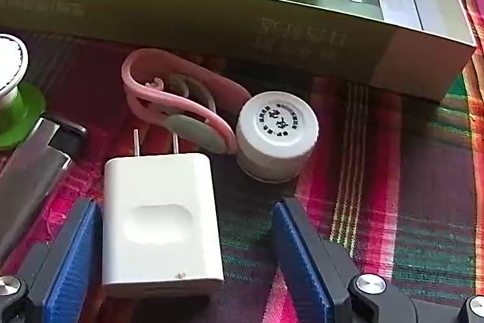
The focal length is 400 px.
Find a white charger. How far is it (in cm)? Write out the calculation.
Position in the image: (162, 223)
Edges: (103, 215), (215, 211)
Size in the image = √((215 − 103)² + (215 − 211)²) = 112 px
Real size ≈ 3.1 cm
Depth = focal length × real size / size in the image = 400 × 3.1 / 112 = 11.1 cm
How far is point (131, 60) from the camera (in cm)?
14.4
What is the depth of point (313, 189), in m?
0.132
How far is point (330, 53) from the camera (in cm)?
14.8
